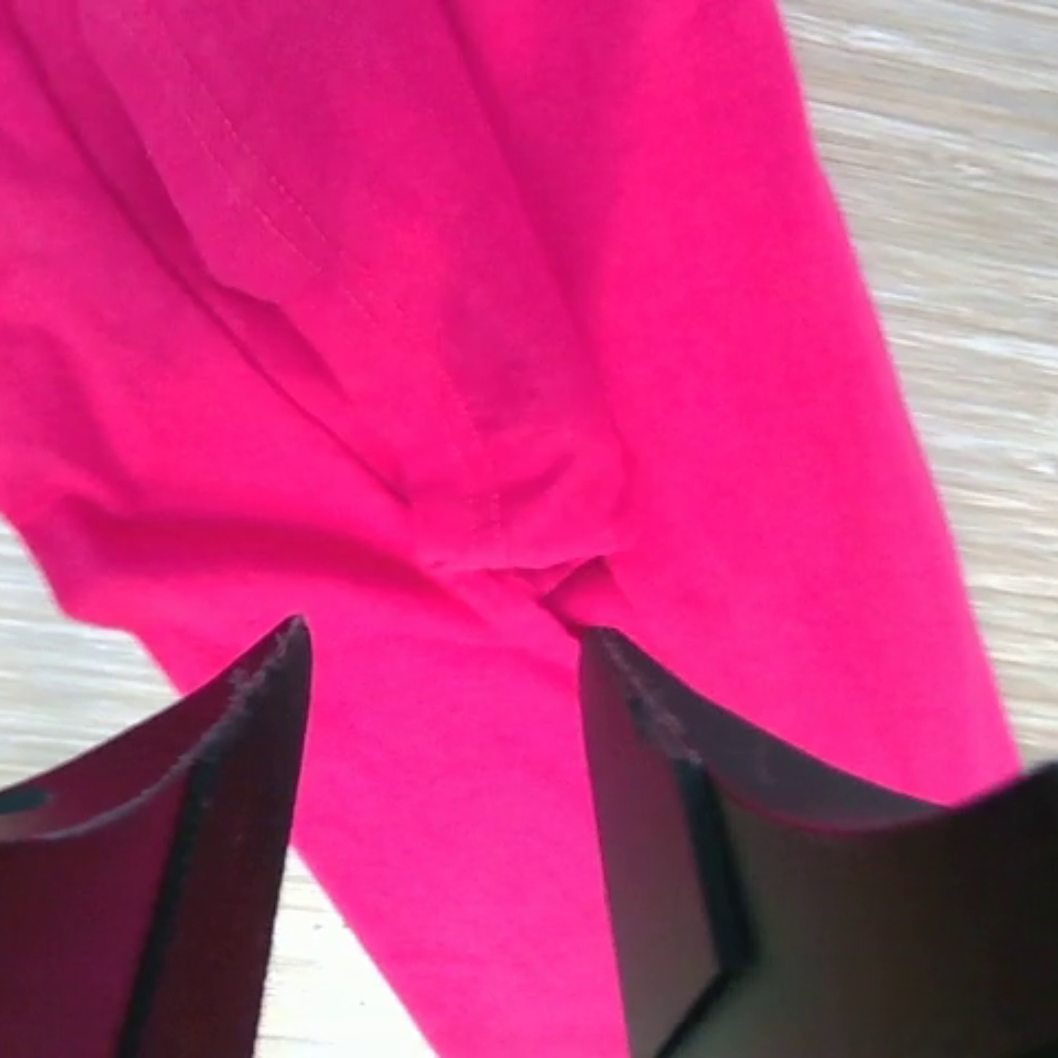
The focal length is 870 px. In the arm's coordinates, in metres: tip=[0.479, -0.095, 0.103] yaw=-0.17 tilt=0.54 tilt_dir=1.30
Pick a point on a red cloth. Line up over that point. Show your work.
Red cloth: pixel (437, 329)
Spot straight below the gripper: (437, 506)
Gap right in the image ≈ 0.002 m
Gap up in the image ≈ 0.044 m
Image right, in the arm's axes = (cos(yaw), sin(yaw)) = (cos(-0.17), sin(-0.17)) = (0.986, -0.169)
Image up, in the arm's axes = (-sin(yaw), cos(yaw)) = (0.169, 0.986)
Move = gap right · image right + gap up · image up = 0.002 · (0.986, -0.169) + 0.044 · (0.169, 0.986) = (0.009, 0.043) m
Target = tip + move = (0.479, -0.095) + (0.009, 0.043) = (0.488, -0.052) m
Length of the move = √(0.009² + 0.043²) = 0.044 m
Lined up before moving (within 0.02 m)? 0.044 ≥ 0.02, so no
